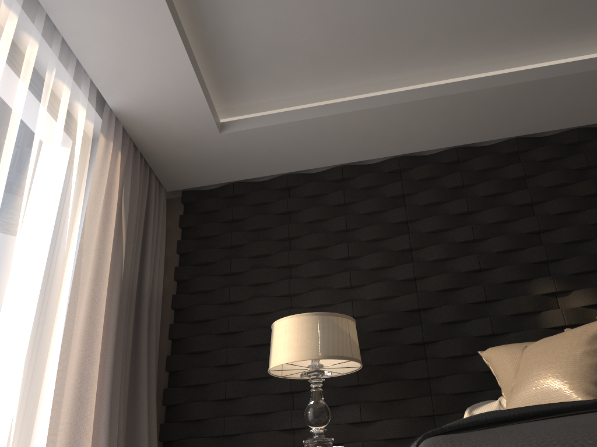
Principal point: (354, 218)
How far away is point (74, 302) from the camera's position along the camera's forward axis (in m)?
2.42

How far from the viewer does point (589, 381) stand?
1697 mm

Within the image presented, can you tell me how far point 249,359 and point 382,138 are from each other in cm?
164

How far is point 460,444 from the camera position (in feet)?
2.83

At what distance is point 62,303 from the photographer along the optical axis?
2.37 metres

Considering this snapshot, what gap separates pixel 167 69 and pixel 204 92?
0.82 ft

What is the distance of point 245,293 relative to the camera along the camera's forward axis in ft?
10.9

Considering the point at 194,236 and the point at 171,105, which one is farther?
the point at 194,236

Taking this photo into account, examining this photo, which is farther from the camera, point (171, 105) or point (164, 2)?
point (171, 105)

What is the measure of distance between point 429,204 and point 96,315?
2043 millimetres

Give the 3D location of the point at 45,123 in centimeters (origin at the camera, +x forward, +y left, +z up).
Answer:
(235, 142, 44)

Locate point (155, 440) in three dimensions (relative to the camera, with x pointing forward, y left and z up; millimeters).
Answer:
(2908, 1133, -1264)

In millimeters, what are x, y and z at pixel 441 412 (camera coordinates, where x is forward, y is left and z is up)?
(2787, -467, -1059)

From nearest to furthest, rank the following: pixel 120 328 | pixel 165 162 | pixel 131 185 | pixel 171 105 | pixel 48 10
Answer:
pixel 48 10, pixel 120 328, pixel 171 105, pixel 131 185, pixel 165 162

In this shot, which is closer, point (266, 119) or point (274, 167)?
point (266, 119)

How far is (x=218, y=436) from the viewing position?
117 inches

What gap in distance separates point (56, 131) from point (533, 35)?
2.54 meters

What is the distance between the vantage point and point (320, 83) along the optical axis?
3132 millimetres

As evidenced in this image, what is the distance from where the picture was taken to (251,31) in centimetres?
274

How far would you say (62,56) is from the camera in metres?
2.51

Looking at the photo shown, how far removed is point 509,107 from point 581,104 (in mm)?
459

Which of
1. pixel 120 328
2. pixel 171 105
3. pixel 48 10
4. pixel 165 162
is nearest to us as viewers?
pixel 48 10

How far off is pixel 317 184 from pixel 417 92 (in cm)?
96
